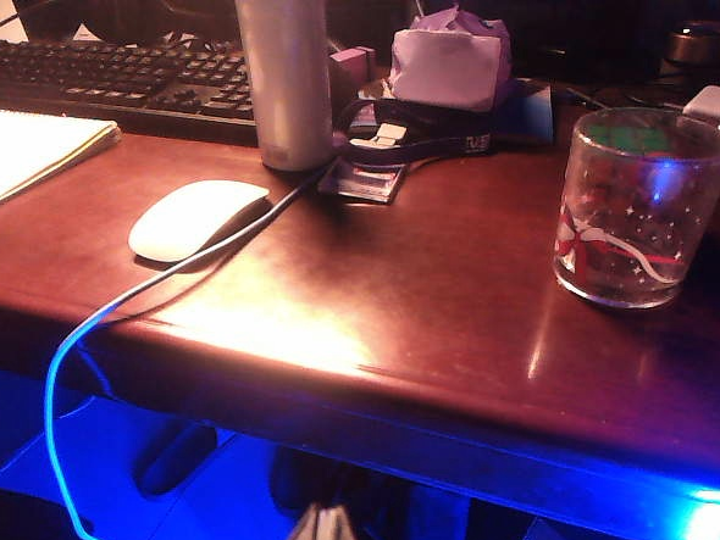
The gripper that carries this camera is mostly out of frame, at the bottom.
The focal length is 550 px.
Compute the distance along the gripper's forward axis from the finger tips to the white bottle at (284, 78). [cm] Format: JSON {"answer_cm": 39.2}
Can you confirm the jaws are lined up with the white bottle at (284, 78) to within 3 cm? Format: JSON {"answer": false}
